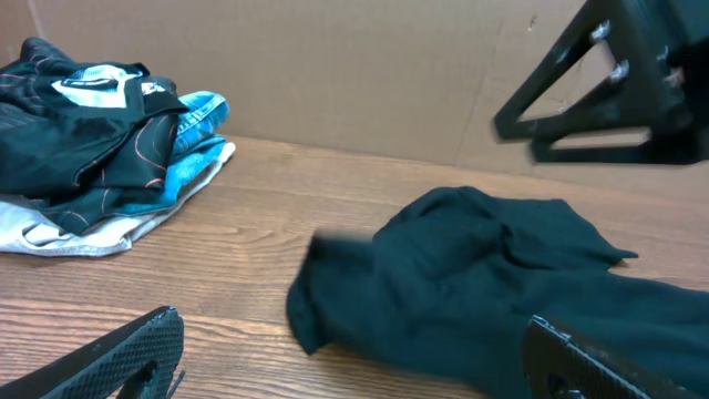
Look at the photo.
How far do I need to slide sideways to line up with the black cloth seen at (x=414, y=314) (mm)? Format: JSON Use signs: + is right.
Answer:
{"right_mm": 46}
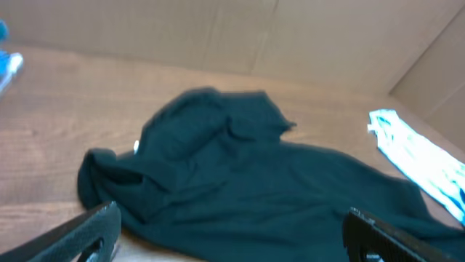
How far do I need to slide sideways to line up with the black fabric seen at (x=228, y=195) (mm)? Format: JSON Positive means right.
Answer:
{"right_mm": -8}
